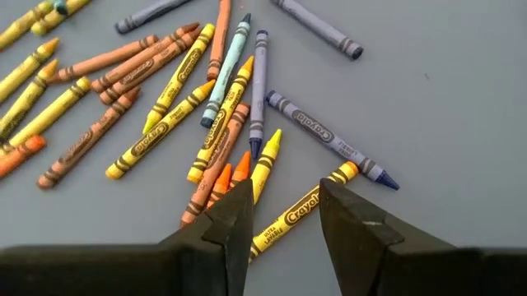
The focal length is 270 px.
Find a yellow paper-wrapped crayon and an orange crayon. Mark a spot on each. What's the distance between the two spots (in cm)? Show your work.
Yellow paper-wrapped crayon: at (39, 57), depth ~ 21.3 cm
Orange crayon: at (125, 68), depth ~ 19.4 cm
Gap across the image ~ 8.1 cm
Depth gap = 21.3 - 19.4 = 1.9 cm
Distance = sqrt(gap across the image**2 + depth gap**2) = sqrt(8.1**2 + 1.9**2) = 8.3 cm
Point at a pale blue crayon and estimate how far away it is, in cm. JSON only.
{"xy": [244, 25], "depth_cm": 19.0}
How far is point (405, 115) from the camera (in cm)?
15.6
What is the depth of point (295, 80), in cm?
17.5
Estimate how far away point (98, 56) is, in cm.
20.2
